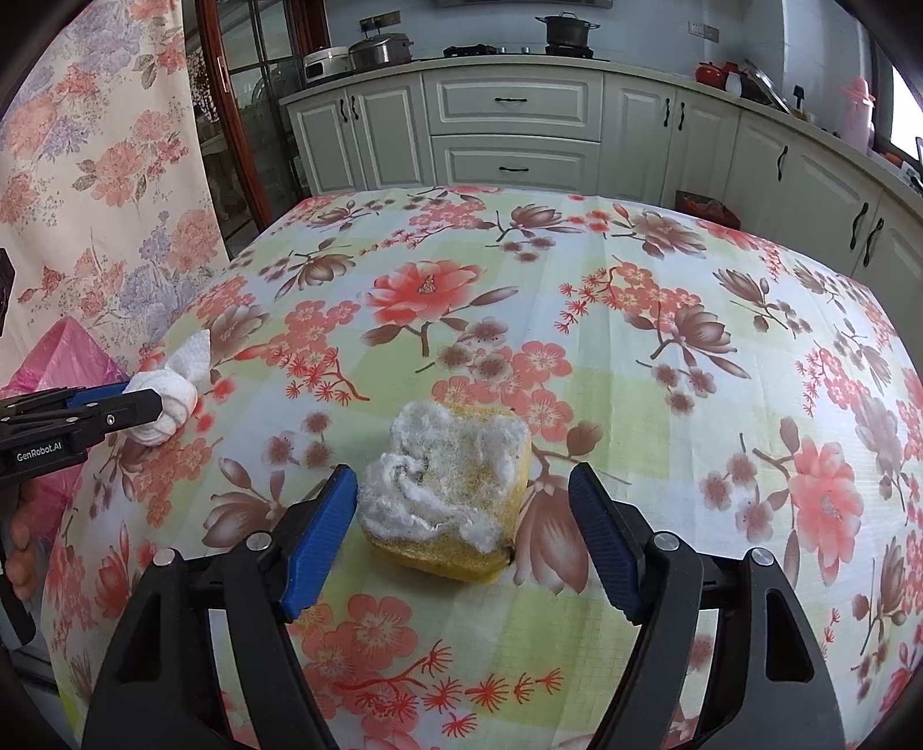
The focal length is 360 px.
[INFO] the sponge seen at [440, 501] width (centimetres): 5.6
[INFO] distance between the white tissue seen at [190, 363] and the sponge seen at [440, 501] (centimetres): 19.4
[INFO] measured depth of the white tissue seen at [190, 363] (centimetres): 18.5
